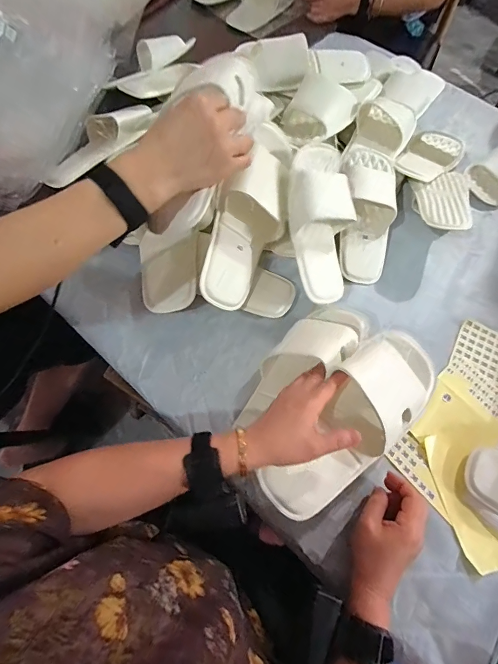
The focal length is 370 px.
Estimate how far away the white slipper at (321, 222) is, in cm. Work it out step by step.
Opposite edges: (317, 143), (328, 304)
Actual size parallel to the image plane ≈ 24.3 cm
Size in the image = √((328 - 317)² + (304 - 143)²) = 161 px
Distance from the camera = focal length · actual size / size in the image = 370 · 24.3 / 161 = 55.8 cm
